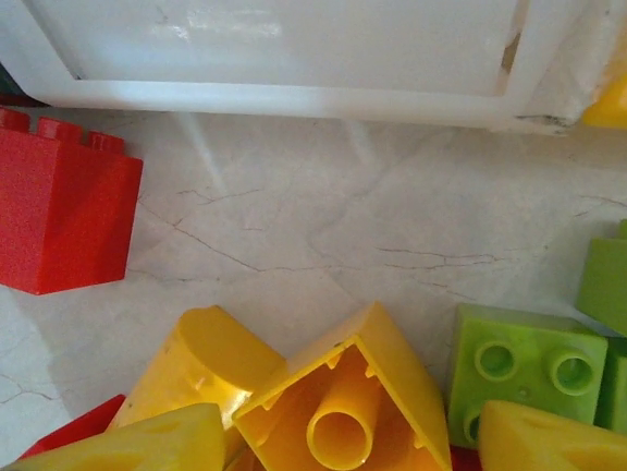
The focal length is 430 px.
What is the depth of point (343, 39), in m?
0.078
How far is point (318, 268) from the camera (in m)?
0.123
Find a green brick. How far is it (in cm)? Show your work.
Position in the image: (536, 360)
Endpoints: (450, 373), (598, 394)
Size in pixels = √((598 − 450)² + (394 − 373)²) = 149 px
Real size ≈ 3.2 cm
Depth = focal length × real size ÷ size in pixels = 430 × 3.2 ÷ 149 = 9.2 cm
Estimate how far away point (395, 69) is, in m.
0.079
